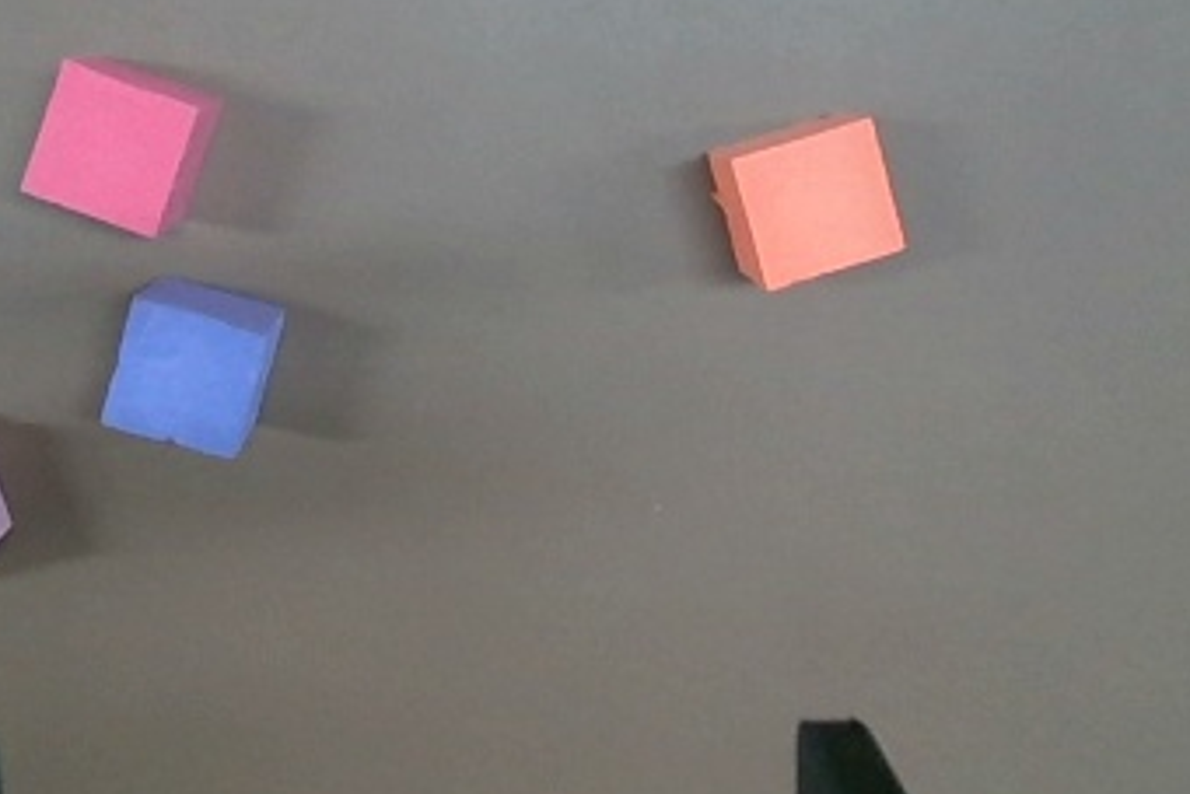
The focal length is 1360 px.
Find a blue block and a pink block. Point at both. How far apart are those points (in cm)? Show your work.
Blue block: at (197, 348), depth ≈ 57.9 cm
Pink block: at (120, 141), depth ≈ 56.5 cm
Gap in the image plane ≈ 9.2 cm
Depth gap = 57.9 - 56.5 = 1.4 cm
Straight-line distance = sqrt(gap in the image plane^2 + depth gap^2) = sqrt(9.2^2 + 1.4^2) = 9.3 cm
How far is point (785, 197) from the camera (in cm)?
56.8
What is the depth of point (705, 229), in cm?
62.9
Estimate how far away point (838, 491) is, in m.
0.648
